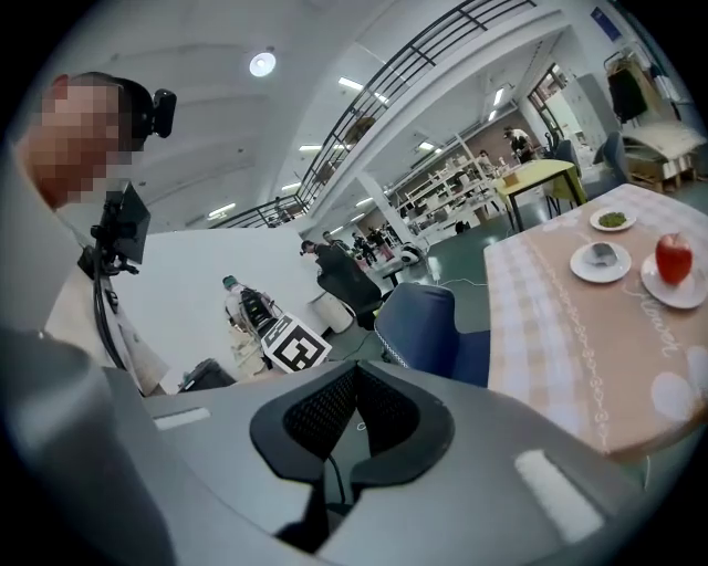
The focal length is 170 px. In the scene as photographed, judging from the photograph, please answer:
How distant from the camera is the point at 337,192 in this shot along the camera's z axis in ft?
13.925

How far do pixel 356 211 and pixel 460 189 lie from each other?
12.725 ft

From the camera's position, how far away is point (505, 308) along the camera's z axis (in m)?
0.314

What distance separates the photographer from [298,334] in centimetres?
21.1

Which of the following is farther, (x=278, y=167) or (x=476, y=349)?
(x=278, y=167)

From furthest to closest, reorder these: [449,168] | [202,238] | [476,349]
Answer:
[449,168] > [202,238] > [476,349]

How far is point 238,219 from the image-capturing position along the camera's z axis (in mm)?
4014

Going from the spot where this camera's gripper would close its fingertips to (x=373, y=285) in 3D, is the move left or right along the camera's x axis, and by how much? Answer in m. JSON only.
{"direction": "right", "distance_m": 0.187}

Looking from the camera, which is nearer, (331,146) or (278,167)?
(331,146)

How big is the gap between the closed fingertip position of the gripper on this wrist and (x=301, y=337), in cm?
12.7

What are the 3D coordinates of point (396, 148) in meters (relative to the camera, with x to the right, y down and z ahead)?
(1.063, -3.386, 3.640)

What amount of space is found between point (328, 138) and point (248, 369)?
5.267 meters

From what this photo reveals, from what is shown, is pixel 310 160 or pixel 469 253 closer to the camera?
pixel 469 253

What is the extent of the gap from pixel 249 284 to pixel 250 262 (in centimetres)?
38.9

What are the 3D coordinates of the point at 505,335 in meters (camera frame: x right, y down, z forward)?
(0.305, 0.118, 0.263)

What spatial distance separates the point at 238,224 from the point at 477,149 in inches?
301.39

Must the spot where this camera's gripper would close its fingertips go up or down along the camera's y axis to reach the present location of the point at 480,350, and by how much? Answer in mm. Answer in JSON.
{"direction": "down", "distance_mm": 247}

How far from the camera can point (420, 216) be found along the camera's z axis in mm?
3545

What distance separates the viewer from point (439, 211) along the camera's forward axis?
3.505 metres

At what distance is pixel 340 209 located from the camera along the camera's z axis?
573.8 centimetres

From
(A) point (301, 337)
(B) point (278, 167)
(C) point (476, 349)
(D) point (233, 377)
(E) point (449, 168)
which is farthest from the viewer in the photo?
(B) point (278, 167)

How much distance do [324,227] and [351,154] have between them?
2.611 m

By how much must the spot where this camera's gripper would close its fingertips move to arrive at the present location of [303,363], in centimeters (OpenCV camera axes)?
(-6.3, 6.1, 9.6)

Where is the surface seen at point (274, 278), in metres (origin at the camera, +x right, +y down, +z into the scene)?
(-1.394, -0.002, 2.701)

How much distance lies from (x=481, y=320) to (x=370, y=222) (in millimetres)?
5586

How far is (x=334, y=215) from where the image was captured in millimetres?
5648

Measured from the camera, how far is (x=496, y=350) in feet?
0.833
